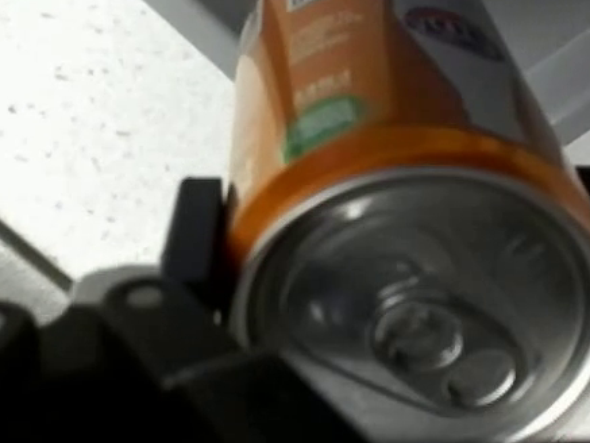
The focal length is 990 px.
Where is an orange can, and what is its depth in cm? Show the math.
Location: (419, 185)
Endpoints: (230, 191), (585, 191)
Span in pixels = 585 - 230 = 355 px
True span ≈ 5.0 cm
Depth = focal length × true span / span in pixels = 990 × 5.0 / 355 = 13.9 cm
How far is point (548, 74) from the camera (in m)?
0.31
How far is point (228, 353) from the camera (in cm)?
10.7
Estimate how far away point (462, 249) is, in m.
0.14
